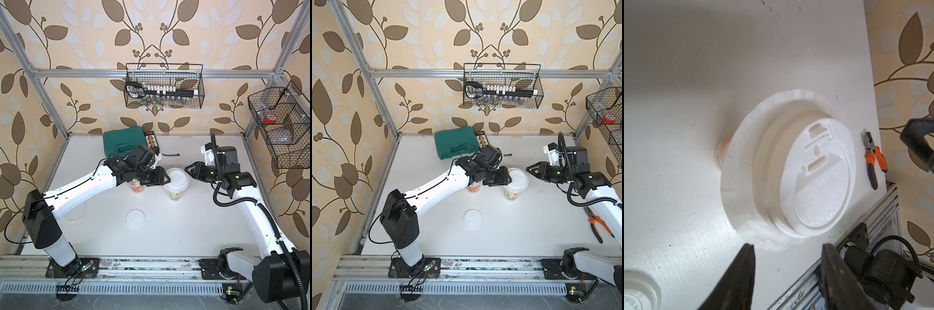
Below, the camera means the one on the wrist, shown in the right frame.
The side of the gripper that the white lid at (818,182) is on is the right.
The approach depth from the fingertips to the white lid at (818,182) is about 42 millimeters.
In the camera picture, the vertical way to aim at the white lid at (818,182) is up.
